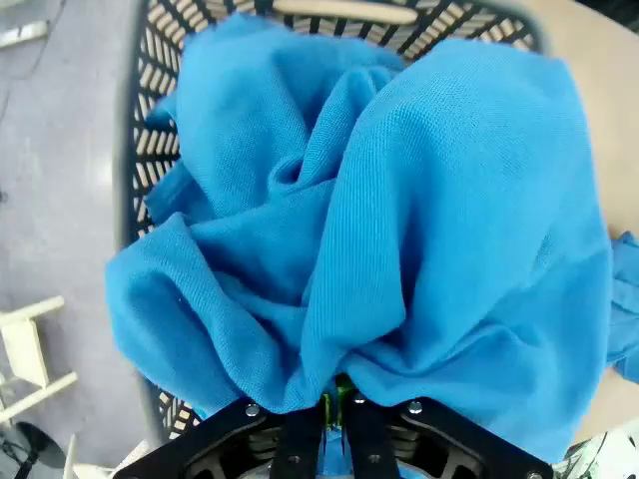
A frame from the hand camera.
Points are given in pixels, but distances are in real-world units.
[INFO] Euclidean distance the point at (73,209) to the point at (59,240): 149 mm
[INFO] depth to the point at (73,209): 1093 mm
[INFO] measured depth of the point at (580,63): 270 mm
[INFO] the point at (69,462) depth (from camera): 1188 mm
[INFO] the point at (70,110) depth (from camera): 1011 mm
[INFO] sensor-to-point at (59,240) distance: 1116 mm
[INFO] the point at (57,382) depth value: 1149 mm
[INFO] lens-to-point at (81,132) distance: 1033 mm
